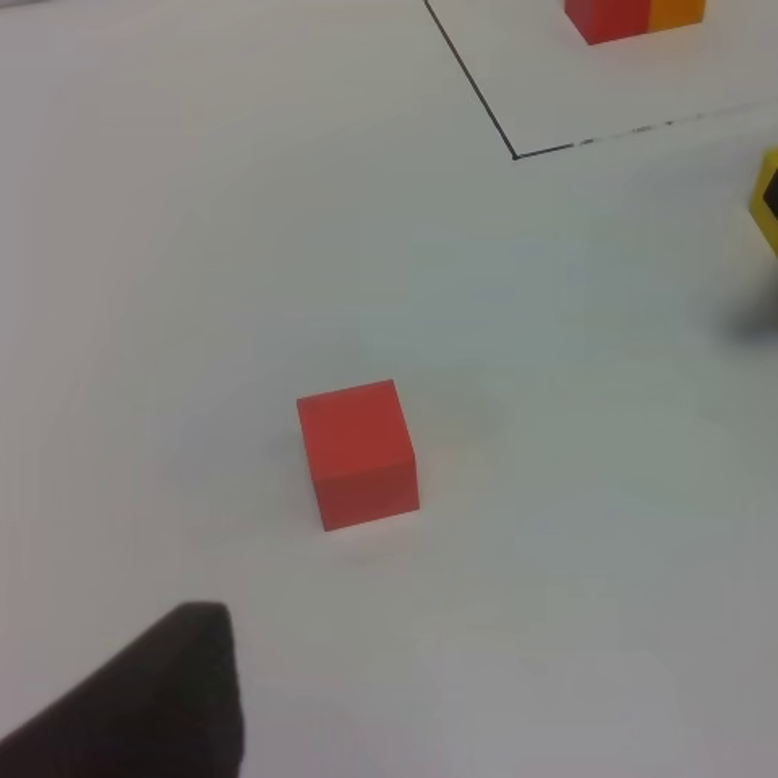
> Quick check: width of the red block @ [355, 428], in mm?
about 39 millimeters
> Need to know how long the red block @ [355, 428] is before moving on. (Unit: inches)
about 2.1 inches
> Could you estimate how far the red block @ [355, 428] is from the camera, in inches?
about 15.2 inches
